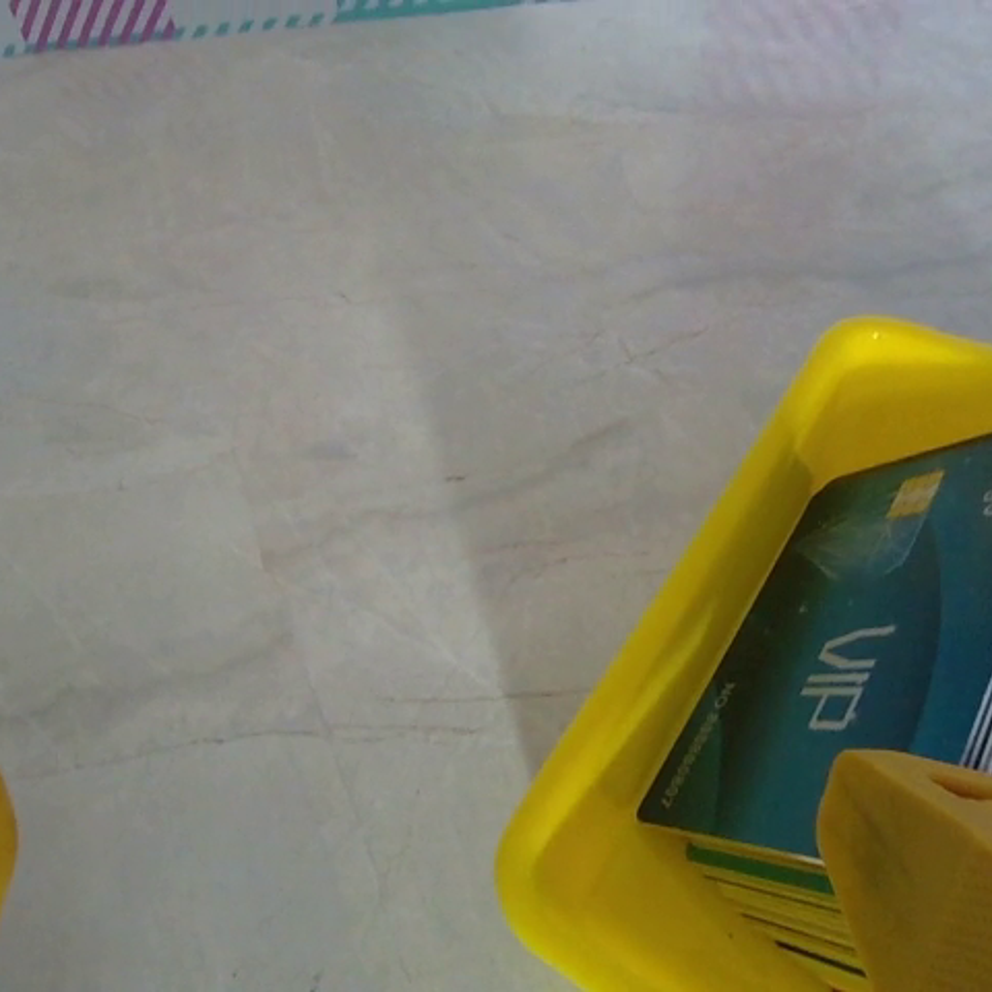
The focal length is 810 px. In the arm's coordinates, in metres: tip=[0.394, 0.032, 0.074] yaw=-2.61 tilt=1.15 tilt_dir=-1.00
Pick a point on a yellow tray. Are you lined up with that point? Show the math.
Yellow tray: at (606, 900)
Spot straight below the gripper: (447, 924)
Gap right in the image: about 0.027 m
Gap up in the image: about 0.002 m
Image right, in the arm's axes = (cos(yaw), sin(yaw)) = (cos(-2.61), sin(-2.61)) = (-0.862, -0.507)
Image up, in the arm's axes = (-sin(yaw), cos(yaw)) = (0.507, -0.862)
Move = gap right * image right + gap up * image up = 0.027 * (-0.862, -0.507) + 0.002 * (0.507, -0.862) = (-0.022, -0.015) m
Target = tip + move = (0.394, 0.032) + (-0.022, -0.015) = (0.372, 0.017) m
Distance to move = sqrt((-0.022)^2 + (-0.015)^2) = 0.027 m
Lined up (within 0.02 m)? 0.027 >= 0.02, so no
